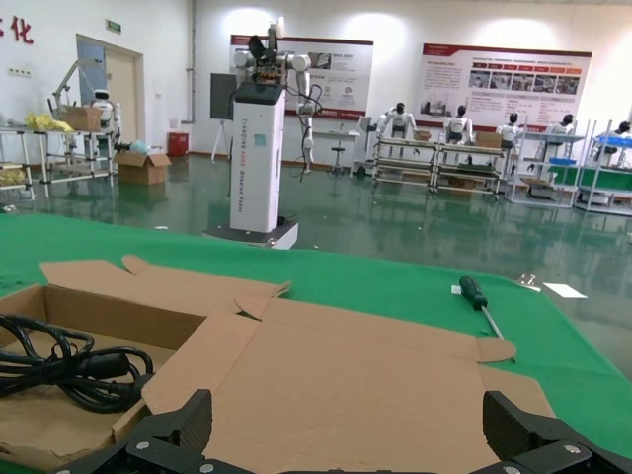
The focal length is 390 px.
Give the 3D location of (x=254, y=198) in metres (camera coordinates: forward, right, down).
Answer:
(2.560, -0.421, -0.267)

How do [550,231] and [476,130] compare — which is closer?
[550,231]

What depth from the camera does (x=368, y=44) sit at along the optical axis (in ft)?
20.26

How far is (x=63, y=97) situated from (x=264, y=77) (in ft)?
12.95

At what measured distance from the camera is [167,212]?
3.99m

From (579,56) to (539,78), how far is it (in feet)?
1.89

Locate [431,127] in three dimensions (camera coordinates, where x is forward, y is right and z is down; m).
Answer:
(6.307, 1.844, -1.823)

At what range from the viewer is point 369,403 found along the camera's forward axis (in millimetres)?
354

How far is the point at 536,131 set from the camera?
5991 mm

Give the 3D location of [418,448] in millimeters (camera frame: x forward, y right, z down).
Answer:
(305, 79, 166)

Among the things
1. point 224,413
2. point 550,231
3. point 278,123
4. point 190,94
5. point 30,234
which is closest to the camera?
point 224,413

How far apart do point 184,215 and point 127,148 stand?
1.91 meters

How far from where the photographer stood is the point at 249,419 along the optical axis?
31.9 centimetres

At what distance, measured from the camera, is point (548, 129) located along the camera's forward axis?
5.97m

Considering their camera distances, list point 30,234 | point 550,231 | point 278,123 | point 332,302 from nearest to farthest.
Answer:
point 332,302, point 30,234, point 278,123, point 550,231

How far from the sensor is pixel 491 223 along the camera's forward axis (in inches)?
176.80

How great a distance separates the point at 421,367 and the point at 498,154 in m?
5.98

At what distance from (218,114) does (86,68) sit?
6.221 feet

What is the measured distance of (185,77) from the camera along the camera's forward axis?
6869mm

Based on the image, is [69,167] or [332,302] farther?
[69,167]

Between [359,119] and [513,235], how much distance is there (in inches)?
133.43

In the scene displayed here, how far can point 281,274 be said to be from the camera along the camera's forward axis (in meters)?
0.72

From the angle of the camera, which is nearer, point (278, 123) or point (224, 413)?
point (224, 413)
